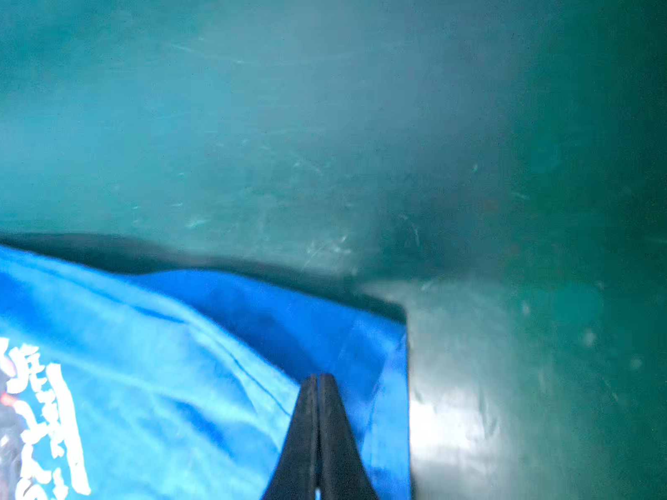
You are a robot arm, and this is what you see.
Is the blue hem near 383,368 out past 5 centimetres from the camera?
yes
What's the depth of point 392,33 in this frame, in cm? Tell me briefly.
The camera is separated from point 392,33 by 10.1 centimetres.
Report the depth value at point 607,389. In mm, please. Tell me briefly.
Point 607,389 is at a depth of 112 millimetres.
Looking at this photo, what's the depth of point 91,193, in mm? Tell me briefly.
Along the camera's viewing axis, point 91,193 is 144 millimetres out.
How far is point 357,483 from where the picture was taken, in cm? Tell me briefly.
Point 357,483 lies at roughly 5.9 centimetres from the camera.
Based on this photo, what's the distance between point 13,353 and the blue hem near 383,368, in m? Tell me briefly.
The vector from point 13,353 to the blue hem near 383,368 has a length of 0.257 metres.
